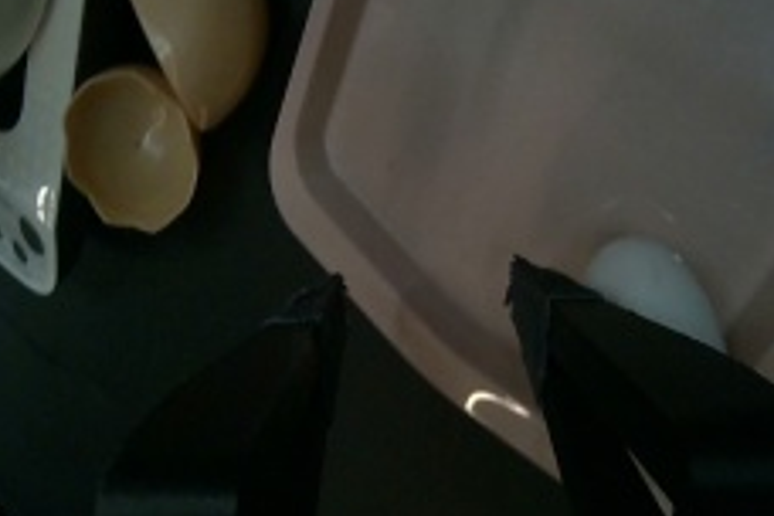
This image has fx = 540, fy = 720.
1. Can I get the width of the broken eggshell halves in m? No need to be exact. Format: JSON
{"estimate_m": 0.04}
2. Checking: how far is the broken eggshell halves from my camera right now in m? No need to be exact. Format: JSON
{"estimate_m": 0.16}
